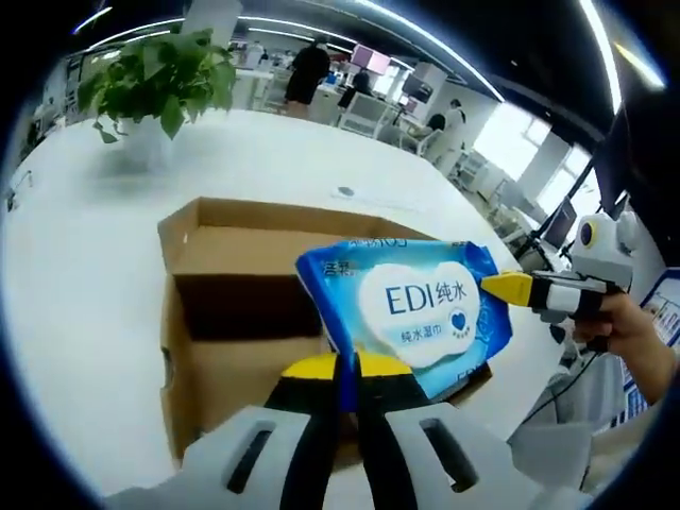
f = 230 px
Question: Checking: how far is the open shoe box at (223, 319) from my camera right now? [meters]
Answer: about 0.194 meters

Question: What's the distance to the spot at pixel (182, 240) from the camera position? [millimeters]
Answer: about 181 millimeters

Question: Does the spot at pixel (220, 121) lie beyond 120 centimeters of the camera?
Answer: no

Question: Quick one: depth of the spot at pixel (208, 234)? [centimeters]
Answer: about 23.6 centimeters

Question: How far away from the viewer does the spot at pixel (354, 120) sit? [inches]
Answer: about 90.3 inches

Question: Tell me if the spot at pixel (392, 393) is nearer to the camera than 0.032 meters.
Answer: no

